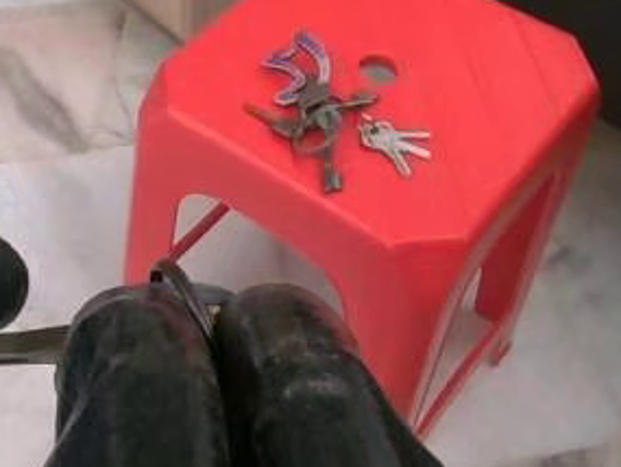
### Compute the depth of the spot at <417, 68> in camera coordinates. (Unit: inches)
26.2 in

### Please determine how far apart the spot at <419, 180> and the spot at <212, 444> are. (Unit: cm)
54.5 cm

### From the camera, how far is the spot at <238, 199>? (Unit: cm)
61.9 cm

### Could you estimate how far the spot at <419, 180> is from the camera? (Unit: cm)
60.2 cm

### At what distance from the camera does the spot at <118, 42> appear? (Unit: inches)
50.4 in

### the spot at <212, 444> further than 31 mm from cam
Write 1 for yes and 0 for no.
1

